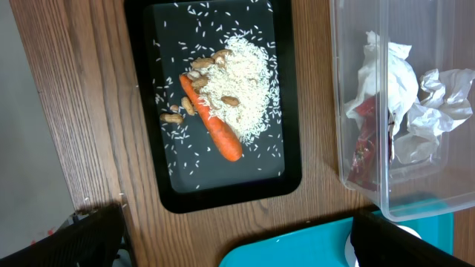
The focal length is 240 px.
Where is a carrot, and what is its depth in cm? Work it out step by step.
Pixel: (226, 142)
Edges: (182, 75), (238, 159)
Size in the image = √((238 − 182)² + (159 − 75)²) = 101 px
True size ≈ 12.8 cm
Distance = focal length × true size / size in the image = 240 × 12.8 / 101 = 30.4 cm
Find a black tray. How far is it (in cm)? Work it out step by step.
Pixel: (225, 182)
Edges: (143, 107), (296, 95)
Size in the image = √((296 − 143)² + (107 − 95)²) = 153 px
True size ≈ 20.5 cm
Distance = focal length × true size / size in the image = 240 × 20.5 / 153 = 32.2 cm
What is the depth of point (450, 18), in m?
0.350
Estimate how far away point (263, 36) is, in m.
0.316
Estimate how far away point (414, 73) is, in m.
0.323
